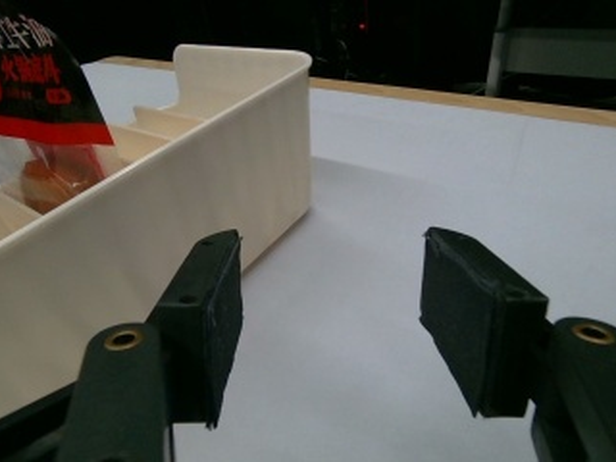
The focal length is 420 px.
Could you tell me how far apart the spot at x=118, y=391 and the spot at x=366, y=77 really are? (in millimeters) No need to be exact. -> Somewhere around 1875mm.
Could you tell me how far apart the spot at x=160, y=272 and the spot at x=397, y=141 really are? (in millimeters) No need to be exact. -> Somewhere around 221mm.
Could you tell me how far apart the spot at x=20, y=333 and the spot at x=328, y=253 really are? (in millimeters) No need to be exact. -> Somewhere around 149mm.
Find the distance between the spot at x=397, y=141 and the camera. (in millimeters) No need to be exact. -> Estimated at 328mm.
